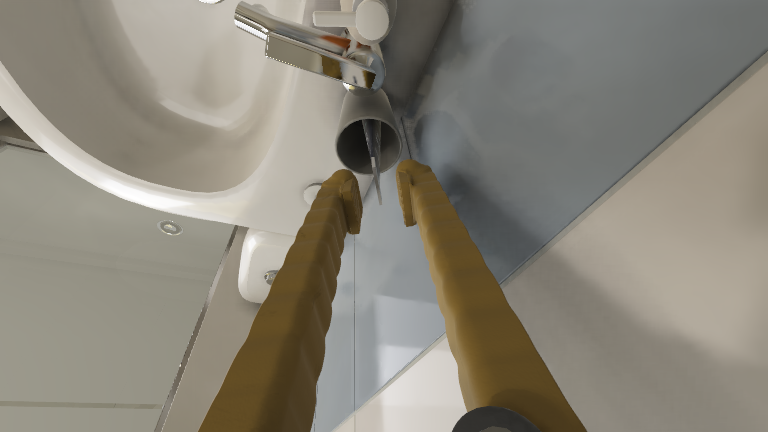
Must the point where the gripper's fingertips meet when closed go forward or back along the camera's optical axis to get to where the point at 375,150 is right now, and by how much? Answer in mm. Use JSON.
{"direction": "forward", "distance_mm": 24}

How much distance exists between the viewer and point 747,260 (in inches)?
3.09

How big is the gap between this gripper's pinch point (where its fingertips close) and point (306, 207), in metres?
0.285

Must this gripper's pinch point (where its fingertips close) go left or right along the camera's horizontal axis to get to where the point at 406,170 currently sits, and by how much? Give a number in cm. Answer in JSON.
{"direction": "right", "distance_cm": 2.0}

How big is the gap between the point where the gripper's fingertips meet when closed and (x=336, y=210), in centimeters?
5.8

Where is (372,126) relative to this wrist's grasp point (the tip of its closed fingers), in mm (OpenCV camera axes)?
(-7, -66, 51)

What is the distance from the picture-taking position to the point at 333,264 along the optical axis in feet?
0.495

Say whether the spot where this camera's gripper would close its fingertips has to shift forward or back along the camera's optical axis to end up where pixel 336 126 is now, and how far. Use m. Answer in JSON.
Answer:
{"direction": "forward", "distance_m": 0.162}

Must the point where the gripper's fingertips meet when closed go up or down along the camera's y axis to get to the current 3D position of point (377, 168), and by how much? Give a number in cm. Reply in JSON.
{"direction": "up", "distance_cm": 2.2}

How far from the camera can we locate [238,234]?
106.5 cm

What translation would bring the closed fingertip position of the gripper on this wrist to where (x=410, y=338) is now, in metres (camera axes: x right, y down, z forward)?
(0.025, 0.117, 0.007)

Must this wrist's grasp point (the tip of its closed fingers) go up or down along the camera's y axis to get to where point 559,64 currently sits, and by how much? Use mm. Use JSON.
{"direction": "up", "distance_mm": 60}

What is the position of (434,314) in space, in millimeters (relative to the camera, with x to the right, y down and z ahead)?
(36, 70, 215)

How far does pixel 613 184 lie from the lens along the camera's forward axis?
11.6 cm

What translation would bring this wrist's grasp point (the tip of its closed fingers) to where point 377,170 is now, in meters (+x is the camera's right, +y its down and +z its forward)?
(-0.001, -0.020, 0.021)

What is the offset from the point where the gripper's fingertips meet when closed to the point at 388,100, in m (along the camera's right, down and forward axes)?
(0.009, -0.120, 0.127)

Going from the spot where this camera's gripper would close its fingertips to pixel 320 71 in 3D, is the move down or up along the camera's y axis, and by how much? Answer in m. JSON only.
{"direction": "up", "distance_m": 0.106}

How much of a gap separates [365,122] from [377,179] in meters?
0.090
